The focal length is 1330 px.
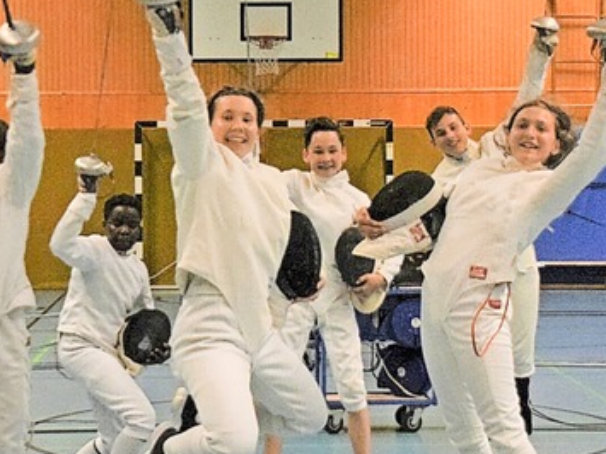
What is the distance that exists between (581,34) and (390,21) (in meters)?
2.39

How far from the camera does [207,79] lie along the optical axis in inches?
648

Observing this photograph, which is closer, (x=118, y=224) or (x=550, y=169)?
(x=550, y=169)

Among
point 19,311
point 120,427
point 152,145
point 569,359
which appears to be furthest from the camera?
point 152,145

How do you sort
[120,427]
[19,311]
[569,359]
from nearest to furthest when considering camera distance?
[19,311] < [120,427] < [569,359]

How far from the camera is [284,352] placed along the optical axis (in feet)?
14.3

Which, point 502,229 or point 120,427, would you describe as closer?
point 502,229

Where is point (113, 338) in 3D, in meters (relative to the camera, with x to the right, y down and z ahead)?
(-0.81, 0.48, 5.66)

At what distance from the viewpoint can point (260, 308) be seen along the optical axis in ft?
13.9

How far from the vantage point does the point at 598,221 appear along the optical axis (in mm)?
15749

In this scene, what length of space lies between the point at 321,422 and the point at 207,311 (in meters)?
0.60

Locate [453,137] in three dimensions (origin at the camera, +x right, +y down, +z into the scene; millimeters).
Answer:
(702, -419, 6320)

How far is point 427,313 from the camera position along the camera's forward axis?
4.24 m

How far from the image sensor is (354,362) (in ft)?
19.3

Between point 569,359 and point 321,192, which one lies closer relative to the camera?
point 321,192

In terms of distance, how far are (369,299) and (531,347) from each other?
971 mm

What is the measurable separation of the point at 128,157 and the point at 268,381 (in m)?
12.3

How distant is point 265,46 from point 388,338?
914 centimetres

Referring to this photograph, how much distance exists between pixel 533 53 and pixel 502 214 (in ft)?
3.24

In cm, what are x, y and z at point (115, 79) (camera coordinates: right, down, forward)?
(-236, -186, 1664)

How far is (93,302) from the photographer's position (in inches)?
222

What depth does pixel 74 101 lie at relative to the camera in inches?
651

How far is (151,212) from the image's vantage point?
16173 millimetres
